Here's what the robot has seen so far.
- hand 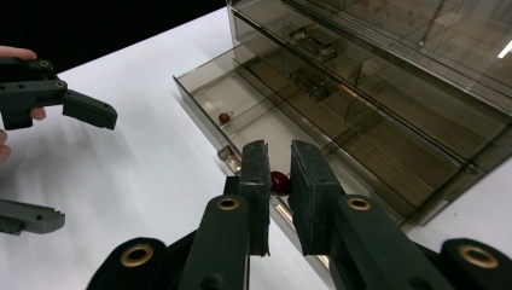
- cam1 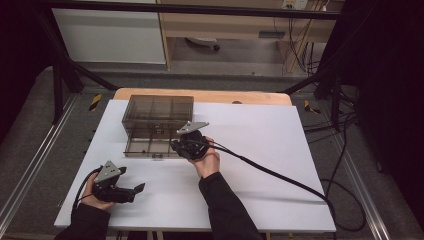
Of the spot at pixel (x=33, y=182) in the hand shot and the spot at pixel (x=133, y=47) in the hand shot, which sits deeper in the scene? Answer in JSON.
{"result": "spot at pixel (x=133, y=47) in the hand shot"}
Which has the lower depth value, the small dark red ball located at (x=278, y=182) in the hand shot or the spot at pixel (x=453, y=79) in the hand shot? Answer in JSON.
{"result": "small dark red ball located at (x=278, y=182) in the hand shot"}
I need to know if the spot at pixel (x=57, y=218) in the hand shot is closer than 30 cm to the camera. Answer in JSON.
{"result": true}
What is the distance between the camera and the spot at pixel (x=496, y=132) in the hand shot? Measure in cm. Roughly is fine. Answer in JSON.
{"result_cm": 11}
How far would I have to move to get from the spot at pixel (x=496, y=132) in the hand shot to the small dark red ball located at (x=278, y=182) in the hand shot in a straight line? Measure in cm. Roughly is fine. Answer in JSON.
{"result_cm": 10}
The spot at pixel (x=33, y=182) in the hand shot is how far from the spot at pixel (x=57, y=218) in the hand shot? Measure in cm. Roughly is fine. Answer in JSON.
{"result_cm": 11}
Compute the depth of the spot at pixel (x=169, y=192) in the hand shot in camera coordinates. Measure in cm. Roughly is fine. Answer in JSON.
{"result_cm": 21}
